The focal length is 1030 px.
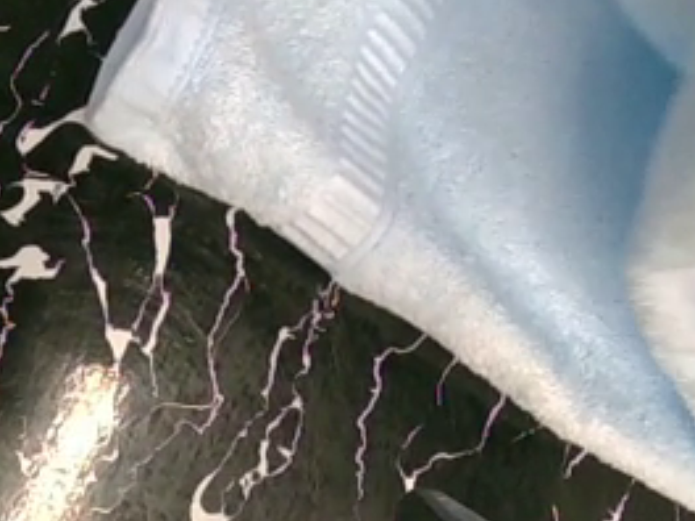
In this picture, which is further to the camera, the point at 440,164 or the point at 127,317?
the point at 440,164

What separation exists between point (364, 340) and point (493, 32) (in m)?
0.101

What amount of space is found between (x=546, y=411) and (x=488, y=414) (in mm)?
18

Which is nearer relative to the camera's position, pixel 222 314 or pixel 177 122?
pixel 177 122

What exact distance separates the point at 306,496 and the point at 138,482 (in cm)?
5.5

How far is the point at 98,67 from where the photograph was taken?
0.287 metres

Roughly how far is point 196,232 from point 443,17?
3.85 inches

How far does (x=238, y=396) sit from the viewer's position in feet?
1.010

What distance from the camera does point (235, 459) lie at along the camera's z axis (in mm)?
308

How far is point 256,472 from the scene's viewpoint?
0.311 m

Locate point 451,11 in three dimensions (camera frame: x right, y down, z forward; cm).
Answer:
(2.9, -7.3, 32.5)

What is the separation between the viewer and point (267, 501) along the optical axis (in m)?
0.313

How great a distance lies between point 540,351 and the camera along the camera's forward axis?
33.7 cm

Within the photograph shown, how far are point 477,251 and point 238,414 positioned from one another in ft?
0.288

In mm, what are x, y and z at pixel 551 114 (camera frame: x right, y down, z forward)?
(61, -44, 340)

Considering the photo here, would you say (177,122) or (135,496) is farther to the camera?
(135,496)

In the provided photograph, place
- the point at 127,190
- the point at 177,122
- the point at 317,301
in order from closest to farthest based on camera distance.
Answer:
the point at 177,122
the point at 127,190
the point at 317,301

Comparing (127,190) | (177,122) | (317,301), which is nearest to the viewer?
(177,122)

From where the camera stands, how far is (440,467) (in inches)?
13.32

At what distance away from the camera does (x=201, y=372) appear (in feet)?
0.993

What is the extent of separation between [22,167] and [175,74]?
0.167 feet

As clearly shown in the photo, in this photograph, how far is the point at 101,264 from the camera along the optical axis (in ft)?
0.947

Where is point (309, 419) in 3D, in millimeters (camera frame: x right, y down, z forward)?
(-12, 49, 318)
